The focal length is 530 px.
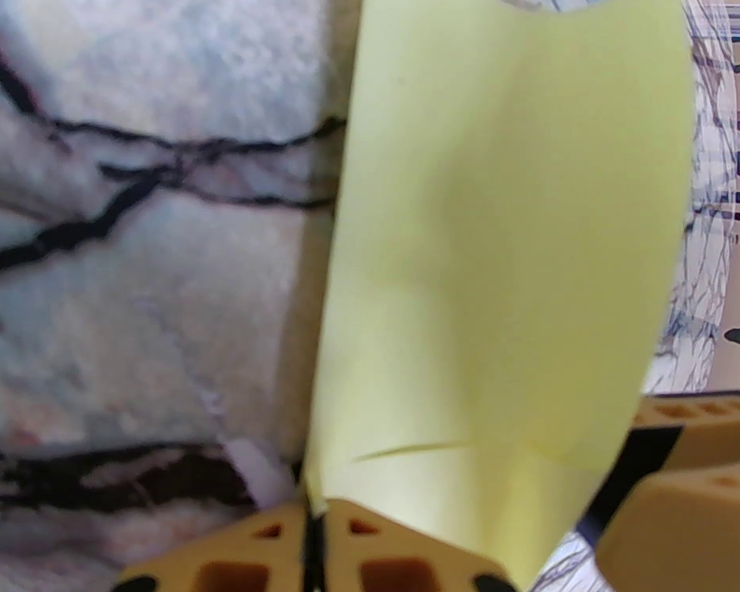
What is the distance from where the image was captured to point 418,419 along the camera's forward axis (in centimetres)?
10.3

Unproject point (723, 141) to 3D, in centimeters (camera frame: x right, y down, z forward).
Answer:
(34.6, -13.7, 39.8)

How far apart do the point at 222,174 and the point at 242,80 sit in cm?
1.4

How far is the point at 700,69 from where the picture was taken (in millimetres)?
299

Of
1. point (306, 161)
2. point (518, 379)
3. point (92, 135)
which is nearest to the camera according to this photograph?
point (92, 135)

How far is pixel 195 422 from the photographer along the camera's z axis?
75 mm

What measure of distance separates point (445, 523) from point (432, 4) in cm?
11.3

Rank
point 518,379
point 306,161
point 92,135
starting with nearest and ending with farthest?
point 92,135
point 306,161
point 518,379

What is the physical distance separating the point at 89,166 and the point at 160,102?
0.042 feet

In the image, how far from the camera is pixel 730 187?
1.509 feet

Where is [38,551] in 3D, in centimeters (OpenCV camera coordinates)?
(-4.8, 4.0, 5.9)

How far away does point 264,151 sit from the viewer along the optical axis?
0.075 meters

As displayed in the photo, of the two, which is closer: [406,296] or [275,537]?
[275,537]

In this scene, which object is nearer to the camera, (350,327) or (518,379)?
(350,327)

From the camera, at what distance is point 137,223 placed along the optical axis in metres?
0.063

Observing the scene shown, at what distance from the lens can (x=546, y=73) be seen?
0.335ft

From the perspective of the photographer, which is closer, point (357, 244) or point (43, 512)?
point (43, 512)

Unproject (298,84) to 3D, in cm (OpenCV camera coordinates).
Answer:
(-1.1, -3.2, 7.6)

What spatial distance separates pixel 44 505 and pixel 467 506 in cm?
9.2

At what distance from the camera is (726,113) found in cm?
42.1

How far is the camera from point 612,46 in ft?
0.325

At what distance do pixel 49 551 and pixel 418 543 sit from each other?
2.21 inches

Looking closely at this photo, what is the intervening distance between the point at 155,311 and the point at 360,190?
3.8cm
